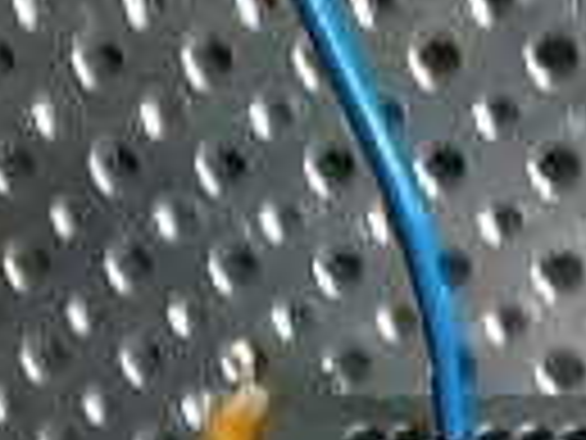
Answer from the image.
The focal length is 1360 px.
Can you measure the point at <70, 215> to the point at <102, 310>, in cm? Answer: Roughly 2.0 cm
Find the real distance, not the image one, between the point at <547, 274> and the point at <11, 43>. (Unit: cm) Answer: Roughly 10.3 cm
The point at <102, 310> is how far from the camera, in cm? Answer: Roughly 26.8 cm
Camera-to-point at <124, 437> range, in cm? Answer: Roughly 27.5 cm
